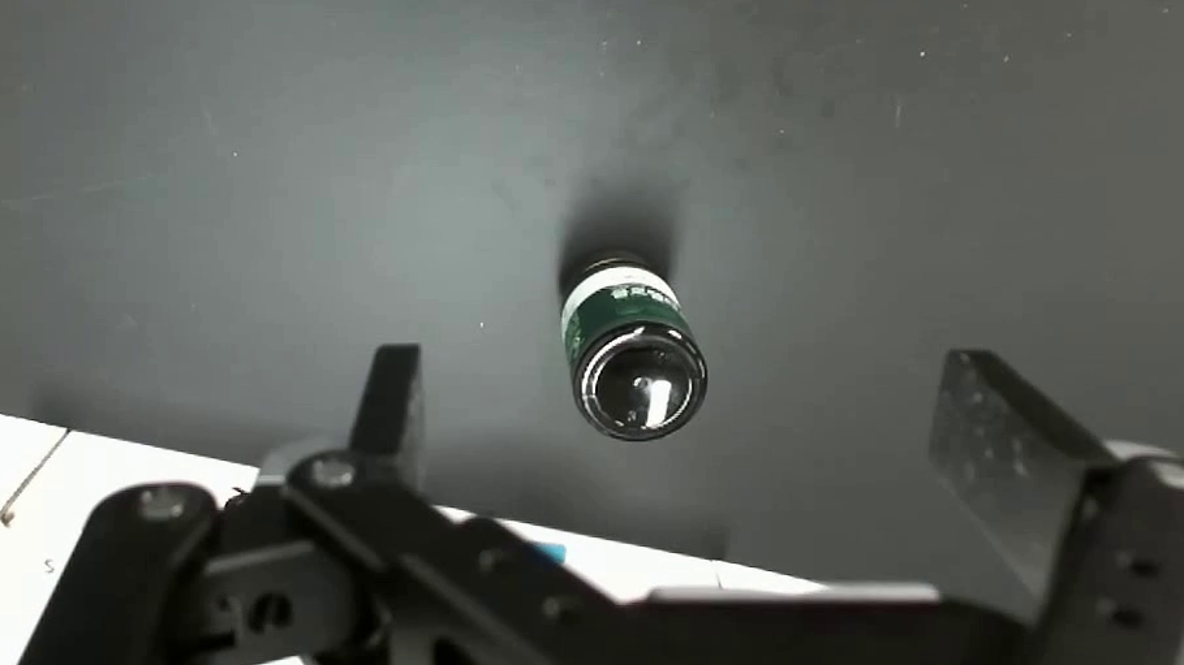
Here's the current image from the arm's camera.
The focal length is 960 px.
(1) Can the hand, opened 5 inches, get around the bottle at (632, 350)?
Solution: Yes
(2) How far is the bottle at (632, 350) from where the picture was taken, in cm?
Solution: 44.0 centimetres, roughly.
